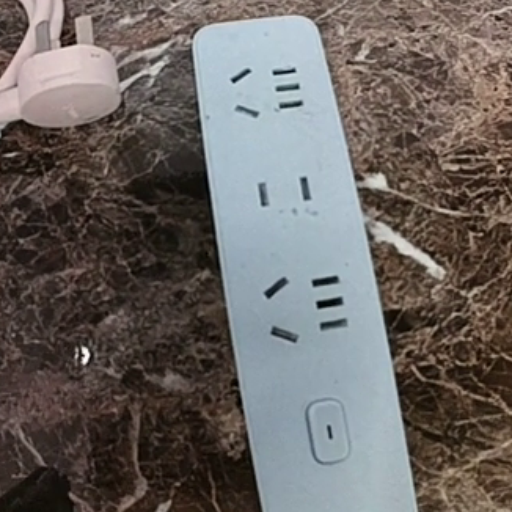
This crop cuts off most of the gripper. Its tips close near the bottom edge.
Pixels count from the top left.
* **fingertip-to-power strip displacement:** Left by 0.1 cm, up by 0.9 cm, forward by 7.1 cm.
